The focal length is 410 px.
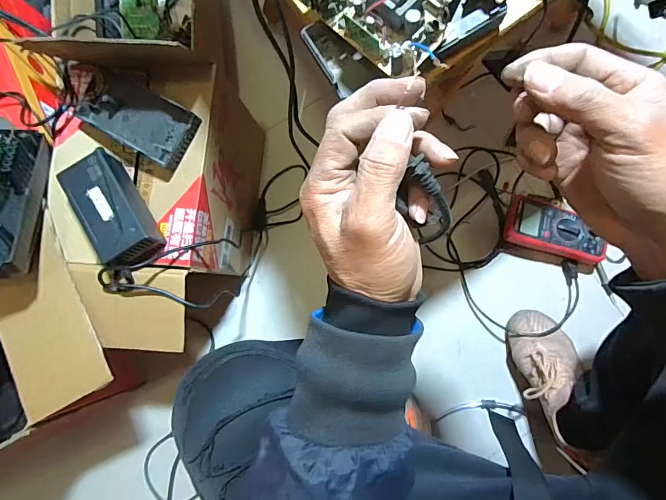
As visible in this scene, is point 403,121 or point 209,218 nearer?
point 403,121

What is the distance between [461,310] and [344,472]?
0.622m

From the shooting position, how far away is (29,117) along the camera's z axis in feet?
2.092

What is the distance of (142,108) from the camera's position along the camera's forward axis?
0.627m

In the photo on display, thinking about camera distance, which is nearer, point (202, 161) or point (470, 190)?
point (202, 161)

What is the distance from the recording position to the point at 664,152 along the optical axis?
0.650ft

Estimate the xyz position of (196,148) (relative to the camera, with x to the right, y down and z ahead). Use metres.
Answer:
(-0.203, -0.154, 0.610)

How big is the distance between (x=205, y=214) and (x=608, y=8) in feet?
3.041

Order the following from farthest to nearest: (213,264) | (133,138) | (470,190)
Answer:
(470,190) → (213,264) → (133,138)

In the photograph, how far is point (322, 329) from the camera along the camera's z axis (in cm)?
25.3

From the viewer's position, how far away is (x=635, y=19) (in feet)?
2.647

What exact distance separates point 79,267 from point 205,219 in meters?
0.183

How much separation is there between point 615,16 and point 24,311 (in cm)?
120.9

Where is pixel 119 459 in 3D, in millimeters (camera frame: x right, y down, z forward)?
(-425, 415, 863)

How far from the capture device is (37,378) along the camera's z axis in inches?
23.66

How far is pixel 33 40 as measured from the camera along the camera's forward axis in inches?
21.30

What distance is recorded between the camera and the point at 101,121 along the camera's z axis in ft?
2.046

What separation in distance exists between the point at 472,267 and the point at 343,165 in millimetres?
643

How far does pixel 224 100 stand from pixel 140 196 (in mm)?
201

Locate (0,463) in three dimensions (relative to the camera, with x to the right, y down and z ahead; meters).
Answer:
(-0.658, 0.421, 0.870)

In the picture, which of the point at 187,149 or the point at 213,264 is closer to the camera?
the point at 187,149

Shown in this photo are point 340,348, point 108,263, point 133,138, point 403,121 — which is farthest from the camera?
point 133,138

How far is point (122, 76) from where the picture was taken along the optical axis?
633 millimetres
